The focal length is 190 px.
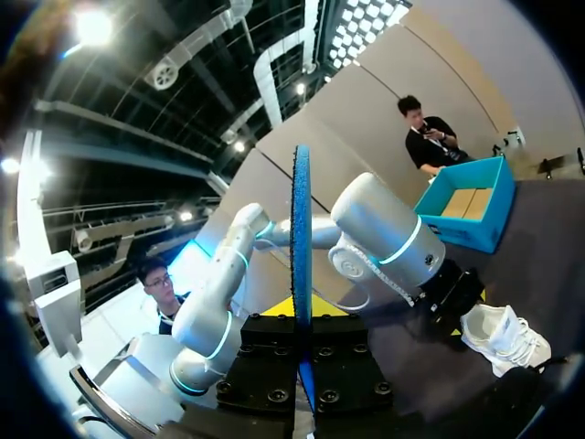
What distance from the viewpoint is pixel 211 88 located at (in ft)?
11.414

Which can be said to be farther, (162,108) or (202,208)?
(202,208)

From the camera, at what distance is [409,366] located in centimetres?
37.0

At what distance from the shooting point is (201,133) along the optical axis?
15.236ft

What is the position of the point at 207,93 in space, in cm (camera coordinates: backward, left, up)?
(-354.7, 245.1, 329.4)

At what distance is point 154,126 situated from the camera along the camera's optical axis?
302.5 cm

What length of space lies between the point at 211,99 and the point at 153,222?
4324 mm

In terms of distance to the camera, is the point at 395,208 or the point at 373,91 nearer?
the point at 395,208

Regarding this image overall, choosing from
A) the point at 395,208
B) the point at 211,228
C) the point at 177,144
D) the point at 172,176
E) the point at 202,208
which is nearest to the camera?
the point at 395,208

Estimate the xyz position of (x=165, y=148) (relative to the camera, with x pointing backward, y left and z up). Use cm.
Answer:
(-393.5, 381.1, 208.2)

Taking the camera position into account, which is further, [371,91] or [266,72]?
[266,72]

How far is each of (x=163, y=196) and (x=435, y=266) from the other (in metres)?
6.536

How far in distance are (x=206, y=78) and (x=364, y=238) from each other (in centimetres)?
505.6

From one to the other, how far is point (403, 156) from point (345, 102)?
0.804m

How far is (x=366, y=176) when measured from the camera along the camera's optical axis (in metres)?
0.253

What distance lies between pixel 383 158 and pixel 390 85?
822mm

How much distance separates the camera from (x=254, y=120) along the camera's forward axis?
538.8 cm

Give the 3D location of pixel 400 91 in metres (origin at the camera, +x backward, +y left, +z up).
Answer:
(-1.442, -0.976, 1.373)

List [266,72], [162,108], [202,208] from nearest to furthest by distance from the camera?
1. [162,108]
2. [266,72]
3. [202,208]

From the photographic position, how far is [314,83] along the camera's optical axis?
4812 millimetres

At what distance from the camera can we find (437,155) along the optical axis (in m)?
1.290

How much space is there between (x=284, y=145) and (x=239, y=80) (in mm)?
4220

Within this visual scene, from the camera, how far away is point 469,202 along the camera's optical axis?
579 mm
